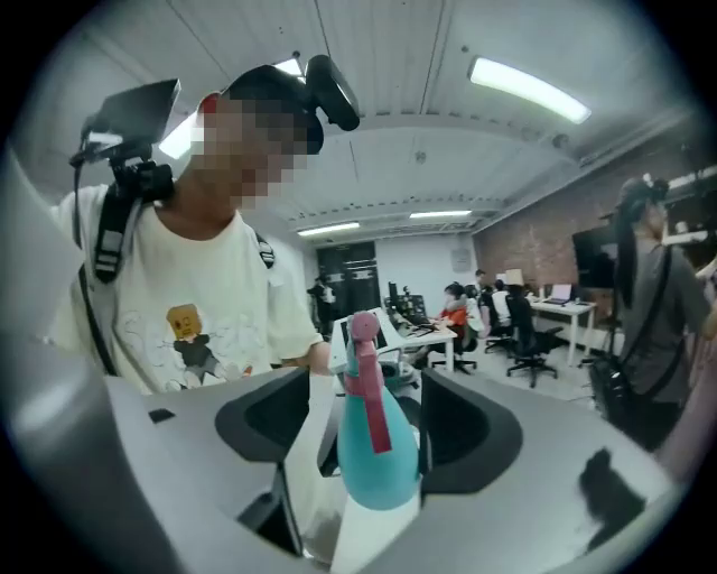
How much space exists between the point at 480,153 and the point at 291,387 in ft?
9.998

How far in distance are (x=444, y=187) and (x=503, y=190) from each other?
1340 mm

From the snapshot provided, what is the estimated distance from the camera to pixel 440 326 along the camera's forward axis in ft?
5.350

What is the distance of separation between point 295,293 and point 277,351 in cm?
13.8

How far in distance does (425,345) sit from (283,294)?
1.994 metres

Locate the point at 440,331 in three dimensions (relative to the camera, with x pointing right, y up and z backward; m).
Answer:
(0.796, -0.448, -1.620)

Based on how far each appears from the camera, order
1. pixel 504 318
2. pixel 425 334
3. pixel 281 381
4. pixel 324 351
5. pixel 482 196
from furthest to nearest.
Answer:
pixel 482 196, pixel 504 318, pixel 425 334, pixel 324 351, pixel 281 381

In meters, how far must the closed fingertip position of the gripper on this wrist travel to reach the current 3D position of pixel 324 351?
0.296

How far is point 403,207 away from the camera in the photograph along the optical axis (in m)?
3.278

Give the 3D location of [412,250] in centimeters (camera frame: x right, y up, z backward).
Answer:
(135.1, 101.7, -445.3)

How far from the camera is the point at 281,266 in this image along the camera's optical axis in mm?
327

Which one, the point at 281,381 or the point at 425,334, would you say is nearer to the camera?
the point at 281,381

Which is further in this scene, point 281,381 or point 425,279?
point 425,279

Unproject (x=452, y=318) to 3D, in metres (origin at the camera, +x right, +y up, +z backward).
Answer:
(1.057, -0.372, -1.863)

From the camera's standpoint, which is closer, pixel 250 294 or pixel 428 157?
pixel 250 294

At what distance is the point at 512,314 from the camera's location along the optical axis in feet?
5.543

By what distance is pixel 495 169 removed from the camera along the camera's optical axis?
1993 mm

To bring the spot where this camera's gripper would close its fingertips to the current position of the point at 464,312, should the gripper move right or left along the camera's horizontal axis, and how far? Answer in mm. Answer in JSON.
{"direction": "right", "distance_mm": 1215}

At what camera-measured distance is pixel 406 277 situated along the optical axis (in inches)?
177.32

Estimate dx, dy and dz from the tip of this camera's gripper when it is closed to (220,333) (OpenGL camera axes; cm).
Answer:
(-19.9, -1.3, -8.9)

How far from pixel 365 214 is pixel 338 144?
1767 millimetres

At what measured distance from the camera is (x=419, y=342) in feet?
4.873

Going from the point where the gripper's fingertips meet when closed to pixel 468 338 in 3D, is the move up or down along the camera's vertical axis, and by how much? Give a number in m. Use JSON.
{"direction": "down", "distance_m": 0.544}

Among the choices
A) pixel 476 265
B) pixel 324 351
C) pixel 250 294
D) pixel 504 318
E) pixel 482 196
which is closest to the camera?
pixel 250 294

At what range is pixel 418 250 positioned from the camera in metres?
4.437

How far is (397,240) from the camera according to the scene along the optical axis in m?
4.482

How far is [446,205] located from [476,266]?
213.3cm
